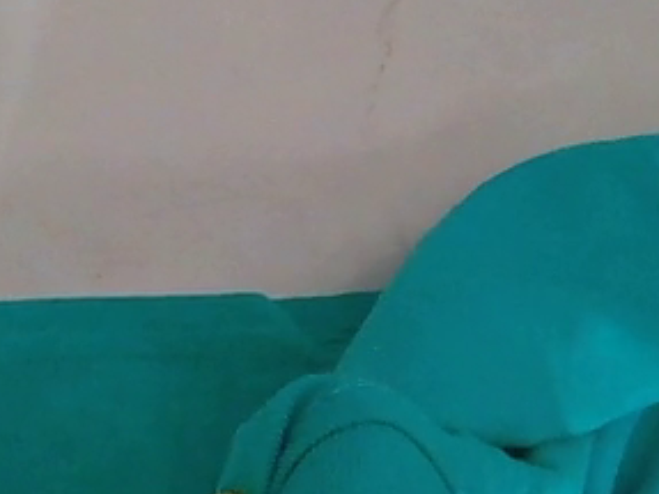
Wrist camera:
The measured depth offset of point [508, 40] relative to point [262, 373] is 4 inches.
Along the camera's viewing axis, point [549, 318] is 10 inches out.
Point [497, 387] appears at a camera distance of 9 inches.
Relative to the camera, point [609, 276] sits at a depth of 10 inches.
